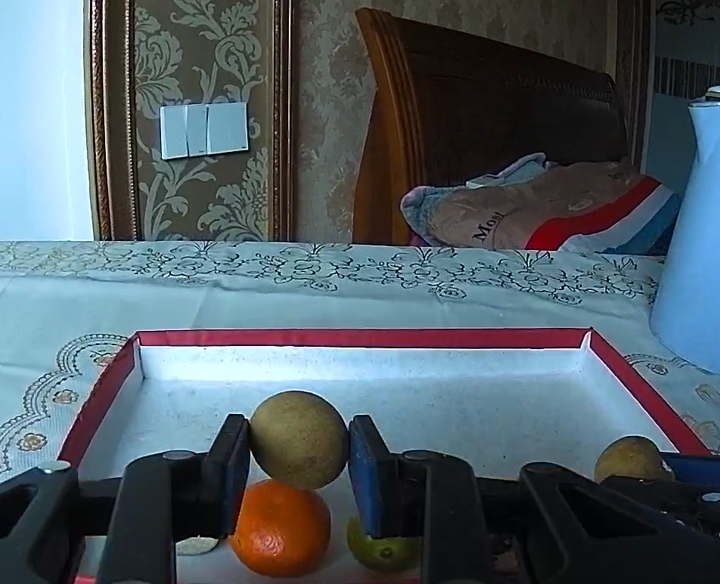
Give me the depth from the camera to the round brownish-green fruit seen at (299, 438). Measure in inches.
Depth: 5.6 in.

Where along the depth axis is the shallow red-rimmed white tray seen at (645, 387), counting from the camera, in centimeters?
Estimated at 31.9 cm.

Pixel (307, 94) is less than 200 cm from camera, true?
Yes.

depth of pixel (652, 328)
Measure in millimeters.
It's roughly 480 mm from the lens.

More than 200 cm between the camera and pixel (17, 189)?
No.

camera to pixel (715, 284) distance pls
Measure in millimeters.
405 mm or so.

